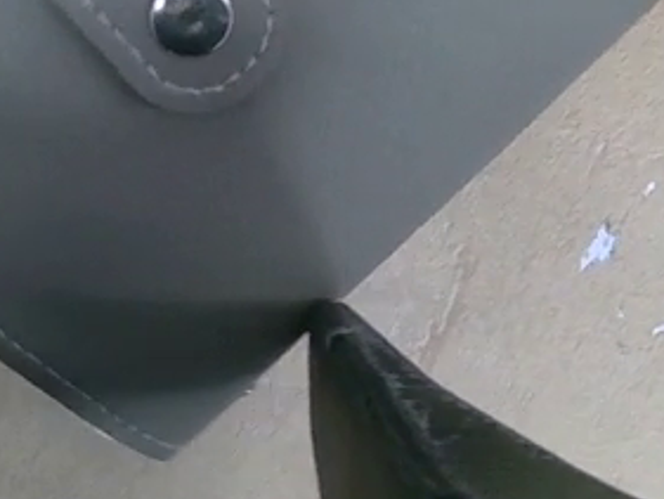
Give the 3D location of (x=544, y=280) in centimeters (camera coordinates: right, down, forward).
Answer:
(3.5, 0.5, 17.7)

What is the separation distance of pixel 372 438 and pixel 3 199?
52 mm

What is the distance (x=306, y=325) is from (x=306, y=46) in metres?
0.043

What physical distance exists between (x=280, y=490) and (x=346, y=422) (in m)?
0.066

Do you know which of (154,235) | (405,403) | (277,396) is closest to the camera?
(405,403)

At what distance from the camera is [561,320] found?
0.182 meters

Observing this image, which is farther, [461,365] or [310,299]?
[461,365]

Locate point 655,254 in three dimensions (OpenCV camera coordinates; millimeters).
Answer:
(54, 0, 182)

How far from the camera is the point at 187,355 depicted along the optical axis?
0.460 feet

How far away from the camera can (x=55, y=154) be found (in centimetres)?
11.9

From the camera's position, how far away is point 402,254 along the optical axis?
16.7 cm

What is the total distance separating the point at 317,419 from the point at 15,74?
6.4 cm

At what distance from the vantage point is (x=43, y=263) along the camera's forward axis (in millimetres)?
126

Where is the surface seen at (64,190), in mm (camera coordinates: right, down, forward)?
(-33, -7, 122)

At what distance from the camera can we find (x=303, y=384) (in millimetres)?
172

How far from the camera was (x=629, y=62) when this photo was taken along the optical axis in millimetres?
163

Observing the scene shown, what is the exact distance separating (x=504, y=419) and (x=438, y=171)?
0.213 feet

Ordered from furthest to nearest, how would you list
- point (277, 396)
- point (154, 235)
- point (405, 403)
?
point (277, 396)
point (154, 235)
point (405, 403)

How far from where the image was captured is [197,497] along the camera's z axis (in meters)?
0.177

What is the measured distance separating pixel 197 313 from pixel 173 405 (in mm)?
15

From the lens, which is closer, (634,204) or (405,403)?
(405,403)

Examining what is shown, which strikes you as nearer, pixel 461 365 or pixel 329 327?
pixel 329 327

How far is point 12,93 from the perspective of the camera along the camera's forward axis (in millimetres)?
114
